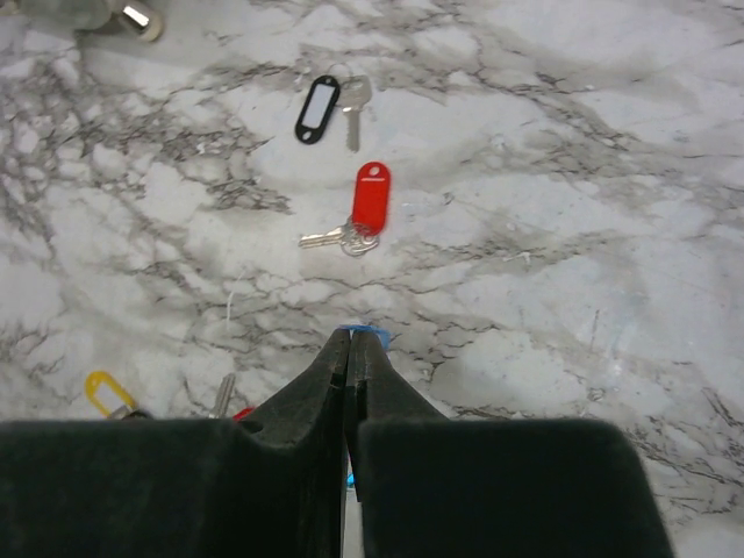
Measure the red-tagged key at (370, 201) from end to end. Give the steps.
Actual size ≈ 4.9 cm
Edges: (366, 235), (375, 161)
Size in pixels = sqrt((375 - 366)^2 + (235 - 161)^2) = 75 px
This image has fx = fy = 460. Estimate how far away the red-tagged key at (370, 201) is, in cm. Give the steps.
Distance = focal length * actual size / size in pixels = 460 * 4.9 / 75 = 30.1 cm
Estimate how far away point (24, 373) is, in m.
0.345
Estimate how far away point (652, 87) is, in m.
0.256
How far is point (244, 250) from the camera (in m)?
0.310
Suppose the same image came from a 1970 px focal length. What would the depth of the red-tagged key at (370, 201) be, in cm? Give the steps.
Distance = focal length * actual size / size in pixels = 1970 * 4.9 / 75 = 128.7 cm
